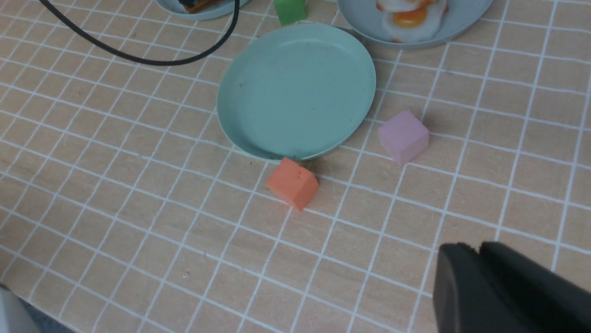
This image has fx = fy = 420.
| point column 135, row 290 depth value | 0.438 metres |
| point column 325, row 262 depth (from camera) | 0.404 metres |
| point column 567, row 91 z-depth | 0.419 metres |
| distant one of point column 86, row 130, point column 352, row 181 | point column 86, row 130 |
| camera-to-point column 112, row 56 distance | 0.603 metres |
